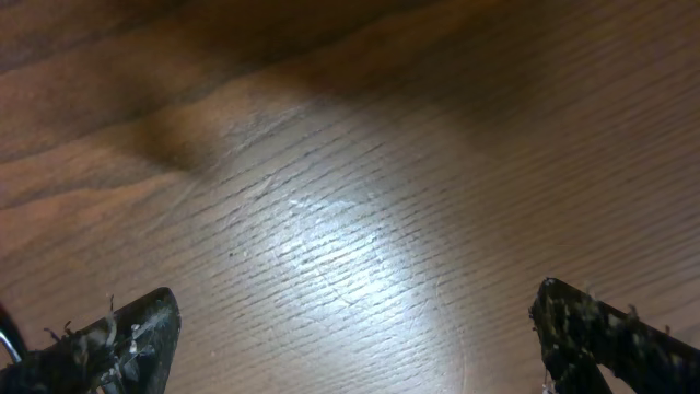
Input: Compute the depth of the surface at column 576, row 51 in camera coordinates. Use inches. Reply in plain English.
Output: Depth: 4.9 in.
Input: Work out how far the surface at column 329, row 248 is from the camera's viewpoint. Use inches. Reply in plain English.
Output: I'd estimate 5.7 in.
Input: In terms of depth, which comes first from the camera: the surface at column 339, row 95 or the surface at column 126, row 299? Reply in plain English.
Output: The closer one is the surface at column 339, row 95.
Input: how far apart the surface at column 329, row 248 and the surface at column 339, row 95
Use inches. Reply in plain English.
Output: Around 2.4 in, point to point.
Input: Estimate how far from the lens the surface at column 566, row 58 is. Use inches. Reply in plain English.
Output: It's about 4.9 in away.
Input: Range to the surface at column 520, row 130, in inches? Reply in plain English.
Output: 5.3 in from the camera.
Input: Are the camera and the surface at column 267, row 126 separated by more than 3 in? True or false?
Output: true
